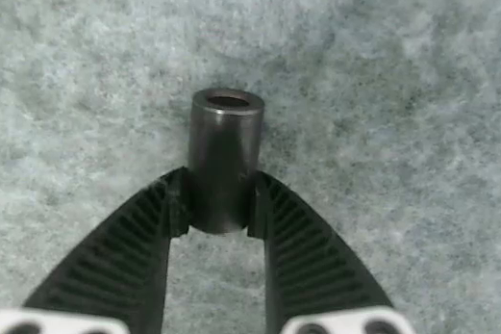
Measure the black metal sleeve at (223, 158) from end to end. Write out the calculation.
Physical size: about 3.9 cm
Edges: (218, 233), (229, 88)
Size in the image = sqrt((229 - 218)^2 + (233 - 88)^2) = 145 px
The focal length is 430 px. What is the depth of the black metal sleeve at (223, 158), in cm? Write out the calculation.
Depth = focal length * physical size / size in the image = 430 * 3.9 / 145 = 11.6 cm
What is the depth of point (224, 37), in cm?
11.9
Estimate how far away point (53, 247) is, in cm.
13.1
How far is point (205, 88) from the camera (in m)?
0.12
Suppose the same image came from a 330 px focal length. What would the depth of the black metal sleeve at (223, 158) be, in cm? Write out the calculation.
Depth = focal length * physical size / size in the image = 330 * 3.9 / 145 = 8.9 cm
